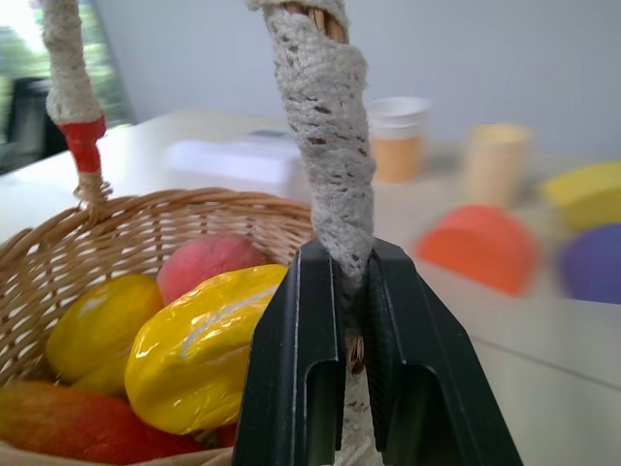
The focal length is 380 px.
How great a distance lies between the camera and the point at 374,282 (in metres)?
0.07

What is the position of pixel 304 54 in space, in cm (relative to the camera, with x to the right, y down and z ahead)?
(0.0, -3.5, 7.5)

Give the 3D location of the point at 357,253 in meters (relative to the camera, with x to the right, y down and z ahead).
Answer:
(0.011, 0.004, 0.079)

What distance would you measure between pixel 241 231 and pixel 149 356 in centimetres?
12.2

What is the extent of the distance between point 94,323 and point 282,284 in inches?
7.75

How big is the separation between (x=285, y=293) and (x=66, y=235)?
0.724 ft

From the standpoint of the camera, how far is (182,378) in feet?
0.55

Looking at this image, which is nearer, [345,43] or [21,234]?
[345,43]

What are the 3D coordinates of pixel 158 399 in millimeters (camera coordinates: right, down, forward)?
(-66, 74, 169)

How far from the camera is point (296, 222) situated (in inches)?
10.13

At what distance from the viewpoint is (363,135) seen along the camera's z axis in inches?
3.11

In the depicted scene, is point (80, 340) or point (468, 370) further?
point (80, 340)

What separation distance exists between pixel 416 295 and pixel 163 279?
0.20 meters

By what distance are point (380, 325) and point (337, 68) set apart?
50 mm

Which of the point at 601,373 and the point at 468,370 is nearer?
the point at 468,370

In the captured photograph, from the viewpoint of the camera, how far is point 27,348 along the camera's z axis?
0.728 feet

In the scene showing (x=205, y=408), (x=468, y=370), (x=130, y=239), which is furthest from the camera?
(x=130, y=239)

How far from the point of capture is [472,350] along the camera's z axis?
0.06 m

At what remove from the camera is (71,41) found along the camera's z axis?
0.594 ft

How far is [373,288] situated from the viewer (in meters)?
0.07

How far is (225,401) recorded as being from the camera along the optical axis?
0.565ft

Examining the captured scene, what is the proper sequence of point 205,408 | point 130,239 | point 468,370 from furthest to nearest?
point 130,239 → point 205,408 → point 468,370

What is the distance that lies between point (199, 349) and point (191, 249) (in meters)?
0.09
